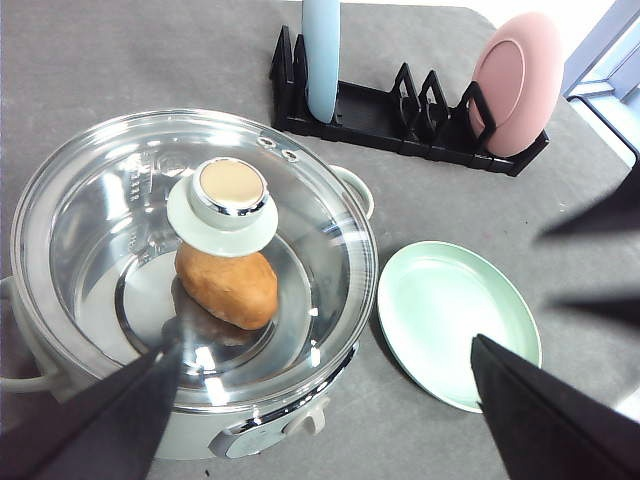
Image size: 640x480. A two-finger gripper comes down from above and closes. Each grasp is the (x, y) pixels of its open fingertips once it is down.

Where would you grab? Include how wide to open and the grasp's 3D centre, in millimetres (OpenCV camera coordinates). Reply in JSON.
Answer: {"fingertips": [[430, 238], [453, 271]], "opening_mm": 52, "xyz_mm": [140, 20, 584]}

